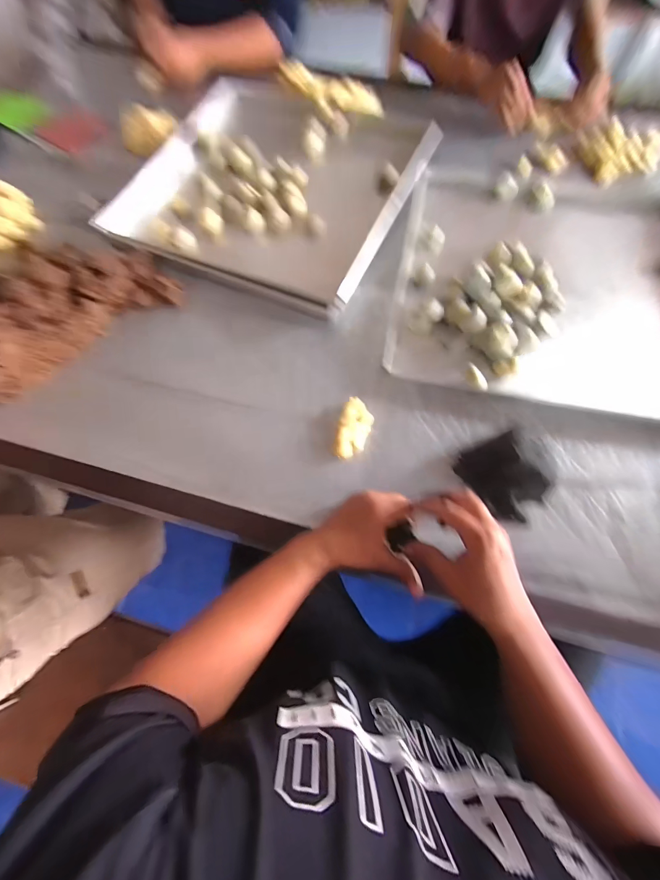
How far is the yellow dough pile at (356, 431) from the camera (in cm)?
52.8
